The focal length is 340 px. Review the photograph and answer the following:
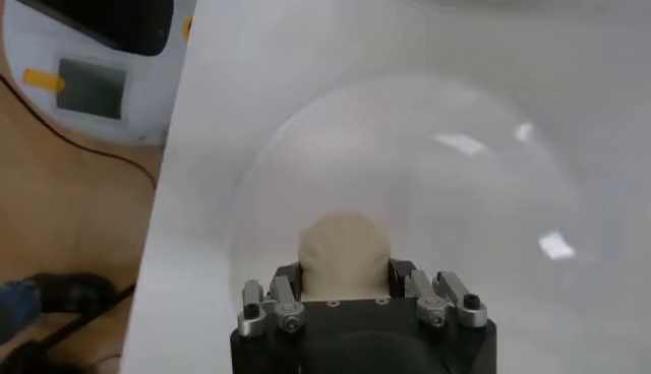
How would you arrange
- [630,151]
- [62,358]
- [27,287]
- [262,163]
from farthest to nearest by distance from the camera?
[62,358] > [27,287] > [630,151] > [262,163]

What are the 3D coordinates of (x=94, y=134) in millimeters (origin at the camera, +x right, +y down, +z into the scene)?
(-576, -144, 816)

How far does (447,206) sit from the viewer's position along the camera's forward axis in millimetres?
309

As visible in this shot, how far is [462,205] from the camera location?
309mm

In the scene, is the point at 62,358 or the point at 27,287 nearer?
the point at 27,287

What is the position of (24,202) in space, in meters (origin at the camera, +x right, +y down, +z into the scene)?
(-0.868, 0.027, 0.948)

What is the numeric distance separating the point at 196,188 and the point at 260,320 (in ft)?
0.642

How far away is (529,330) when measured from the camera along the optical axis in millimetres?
313

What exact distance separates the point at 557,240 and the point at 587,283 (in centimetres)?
5.4

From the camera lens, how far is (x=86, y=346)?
0.963 metres

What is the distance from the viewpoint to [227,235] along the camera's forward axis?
30.4cm

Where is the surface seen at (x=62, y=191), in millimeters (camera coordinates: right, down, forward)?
(-764, -5, 953)

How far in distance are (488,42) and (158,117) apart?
0.745m

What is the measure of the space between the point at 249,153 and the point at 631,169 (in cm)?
37.0

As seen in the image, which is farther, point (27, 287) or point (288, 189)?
point (27, 287)

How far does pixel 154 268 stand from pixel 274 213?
0.119 metres

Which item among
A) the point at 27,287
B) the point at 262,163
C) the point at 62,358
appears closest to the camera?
the point at 262,163

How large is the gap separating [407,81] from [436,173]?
89 mm

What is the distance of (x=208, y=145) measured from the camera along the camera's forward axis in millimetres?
306

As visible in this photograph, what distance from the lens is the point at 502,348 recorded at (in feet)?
1.018

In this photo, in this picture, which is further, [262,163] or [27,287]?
[27,287]

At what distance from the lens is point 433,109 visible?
0.998 ft

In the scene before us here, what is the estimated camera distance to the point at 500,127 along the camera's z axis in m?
0.310
